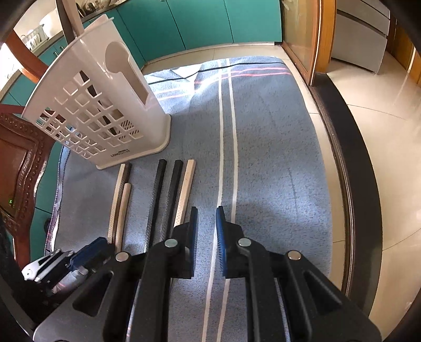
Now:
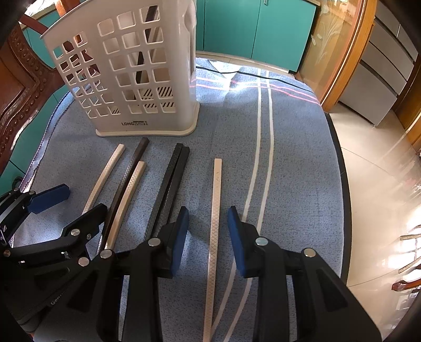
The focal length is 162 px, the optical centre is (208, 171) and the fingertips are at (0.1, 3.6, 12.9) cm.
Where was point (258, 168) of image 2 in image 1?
[224, 163]
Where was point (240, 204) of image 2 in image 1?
[213, 200]
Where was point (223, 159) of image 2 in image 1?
[194, 163]
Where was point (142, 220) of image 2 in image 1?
[141, 230]
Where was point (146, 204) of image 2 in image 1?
[141, 216]
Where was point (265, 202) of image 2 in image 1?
[236, 195]
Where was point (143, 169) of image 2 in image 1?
[129, 189]
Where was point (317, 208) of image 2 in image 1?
[292, 189]
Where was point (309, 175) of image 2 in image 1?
[278, 156]
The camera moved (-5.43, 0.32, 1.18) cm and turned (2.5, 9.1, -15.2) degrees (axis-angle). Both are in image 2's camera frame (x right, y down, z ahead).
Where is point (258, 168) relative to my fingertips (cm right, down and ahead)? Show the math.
Match in image 1: (224, 163)
Lens distortion: small
Without the rotation = (224, 163) rotated by (-2.5, -9.1, 15.2) degrees = (199, 171)
Parallax in x = 199 - 258 = -59 px
Pixels from centre = 199 - 208 = -9 px
Depth = (focal length · move right - pixels from centre · move ahead) / parallax = (162 · (-5.43) - (-9) · 1.18) / (-59) = (-879.66 - (-10.62)) / (-59) = -869.04 / (-59) = 14.7 cm
Right of the camera ≈ 4.8 cm
Down from the camera ≈ -0.3 cm
Offset = (right, down, depth) - fingertips = (4.8, -0.3, 14.7) - (0.1, 3.6, 12.9) = (4.7, -3.9, 1.8) cm
Between the fingers? no
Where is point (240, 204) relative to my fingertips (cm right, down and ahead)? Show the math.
Match in image 1: (213, 200)
Lens distortion: small
Without the rotation = (213, 200) rotated by (-2.5, -9.1, 15.2) degrees = (178, 205)
Parallax in x = 178 - 240 = -62 px
Pixels from centre = 178 - 208 = -30 px
Depth = (focal length · move right - pixels from centre · move ahead) / parallax = (162 · (-5.43) - (-30) · 1.18) / (-62) = (-879.66 - (-35.4)) / (-62) = -844.26 / (-62) = 13.6 cm
Right of the camera = (x - centre x) · depth / focal length = (240 - 208) · 13.6 / 162 = 2.7 cm
Down from the camera = (y - centre y) · depth / focal length = (204 - 171) · 13.6 / 162 = 2.8 cm
Offset = (right, down, depth) - fingertips = (2.7, 2.8, 13.6) - (0.1, 3.6, 12.9) = (2.6, -0.8, 0.7) cm
Between the fingers? maybe
